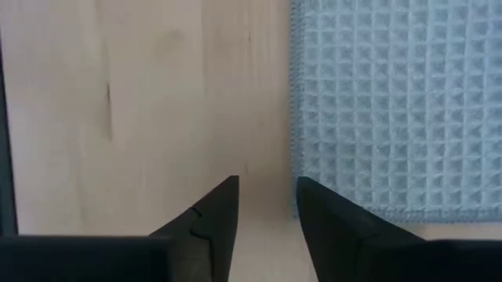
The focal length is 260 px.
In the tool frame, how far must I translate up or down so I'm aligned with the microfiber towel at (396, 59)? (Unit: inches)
2.0 in up
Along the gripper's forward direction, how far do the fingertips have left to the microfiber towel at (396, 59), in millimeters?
around 17 mm
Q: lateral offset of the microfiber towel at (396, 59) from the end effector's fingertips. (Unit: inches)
2.0 in right
